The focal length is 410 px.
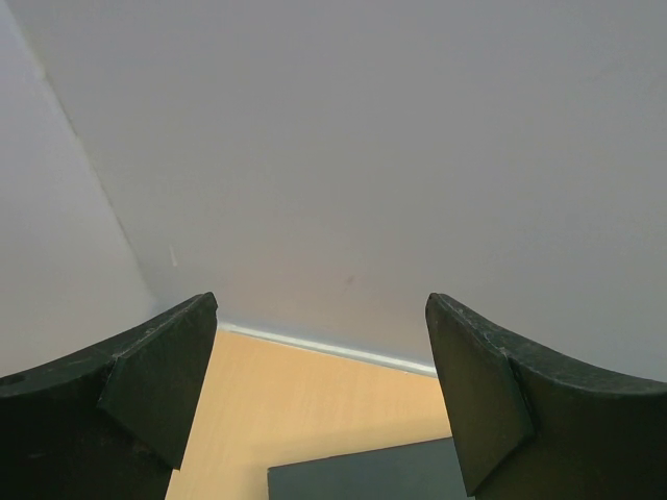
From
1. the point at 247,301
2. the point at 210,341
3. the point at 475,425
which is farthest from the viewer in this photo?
the point at 247,301

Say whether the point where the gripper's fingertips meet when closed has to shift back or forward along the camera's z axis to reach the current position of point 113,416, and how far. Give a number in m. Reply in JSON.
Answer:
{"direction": "back", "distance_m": 0.067}

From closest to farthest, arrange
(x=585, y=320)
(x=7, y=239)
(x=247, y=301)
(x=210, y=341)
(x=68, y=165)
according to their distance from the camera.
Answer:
(x=210, y=341), (x=7, y=239), (x=68, y=165), (x=585, y=320), (x=247, y=301)

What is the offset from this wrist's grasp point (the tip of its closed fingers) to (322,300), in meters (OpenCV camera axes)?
(-0.008, 0.028, 0.252)

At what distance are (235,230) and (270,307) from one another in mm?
117

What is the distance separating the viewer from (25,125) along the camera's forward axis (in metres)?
0.250

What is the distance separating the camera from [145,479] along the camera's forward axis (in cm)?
9.7

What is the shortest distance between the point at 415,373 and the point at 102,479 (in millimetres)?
407

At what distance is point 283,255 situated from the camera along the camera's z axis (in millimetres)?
357

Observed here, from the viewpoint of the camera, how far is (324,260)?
0.353 meters

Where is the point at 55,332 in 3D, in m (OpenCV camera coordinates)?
(-0.220, 0.060, 0.316)

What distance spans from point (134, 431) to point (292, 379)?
35.3 centimetres

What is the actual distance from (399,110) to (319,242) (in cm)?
13.5

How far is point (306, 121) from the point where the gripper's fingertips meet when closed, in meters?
0.140

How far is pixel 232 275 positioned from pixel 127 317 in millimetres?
123

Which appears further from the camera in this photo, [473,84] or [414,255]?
[414,255]

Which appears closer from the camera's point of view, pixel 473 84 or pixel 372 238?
pixel 473 84

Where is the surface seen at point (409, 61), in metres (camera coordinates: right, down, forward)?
(0.037, -0.100, 0.209)

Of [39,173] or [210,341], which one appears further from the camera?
[39,173]

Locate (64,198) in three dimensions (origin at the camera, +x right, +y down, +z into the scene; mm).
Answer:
(-200, -42, 296)

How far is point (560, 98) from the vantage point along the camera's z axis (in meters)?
0.208

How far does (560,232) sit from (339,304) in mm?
206

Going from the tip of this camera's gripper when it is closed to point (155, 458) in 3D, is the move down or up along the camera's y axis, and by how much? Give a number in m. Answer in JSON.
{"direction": "down", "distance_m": 0.035}

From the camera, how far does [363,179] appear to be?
0.276 meters

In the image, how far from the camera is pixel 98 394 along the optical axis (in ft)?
0.256

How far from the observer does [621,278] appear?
0.972ft

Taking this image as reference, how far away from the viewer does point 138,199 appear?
335 millimetres
